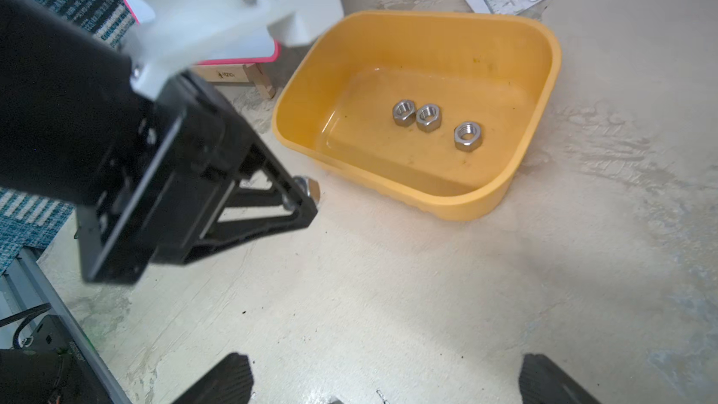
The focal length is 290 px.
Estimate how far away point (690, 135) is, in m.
0.22
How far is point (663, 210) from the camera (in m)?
0.21
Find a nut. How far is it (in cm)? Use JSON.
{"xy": [428, 116], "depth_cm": 30.7}
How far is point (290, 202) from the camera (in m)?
0.17
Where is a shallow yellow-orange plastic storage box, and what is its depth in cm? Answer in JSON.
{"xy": [477, 65], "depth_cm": 28.7}
